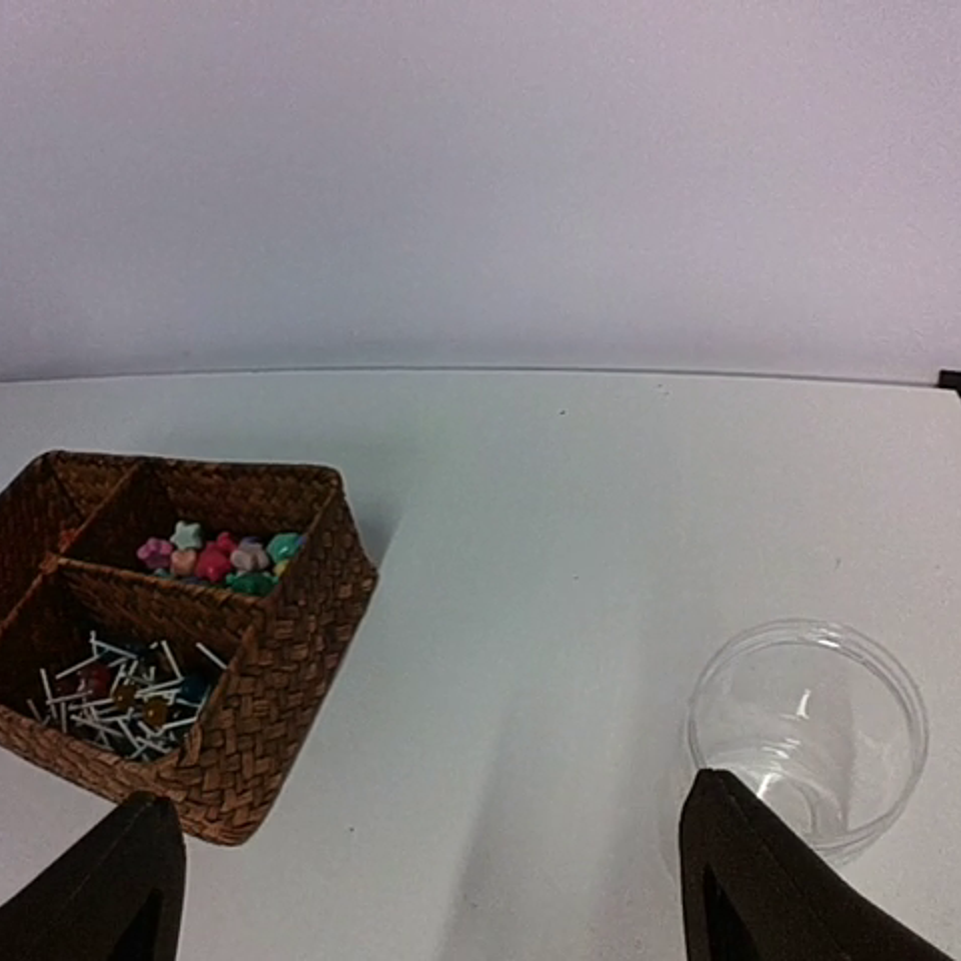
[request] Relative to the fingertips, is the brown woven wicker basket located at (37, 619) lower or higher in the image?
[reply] Higher.
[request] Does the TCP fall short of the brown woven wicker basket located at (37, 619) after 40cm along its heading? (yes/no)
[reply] No.
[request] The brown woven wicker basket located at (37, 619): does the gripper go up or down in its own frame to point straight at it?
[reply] Down.
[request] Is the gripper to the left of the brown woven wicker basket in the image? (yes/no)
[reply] No.
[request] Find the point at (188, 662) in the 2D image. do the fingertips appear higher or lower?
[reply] Lower.
